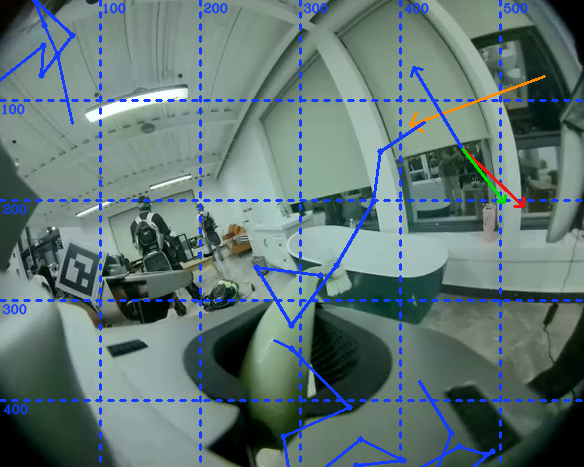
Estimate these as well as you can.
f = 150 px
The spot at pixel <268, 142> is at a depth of 2.32 metres.
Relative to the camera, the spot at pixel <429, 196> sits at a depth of 1.12 metres.
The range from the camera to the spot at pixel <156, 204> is 4.26 metres.
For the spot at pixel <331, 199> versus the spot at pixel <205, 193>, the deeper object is the spot at pixel <205, 193>.
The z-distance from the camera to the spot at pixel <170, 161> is 3.07 metres.
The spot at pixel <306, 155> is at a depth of 1.82 metres.
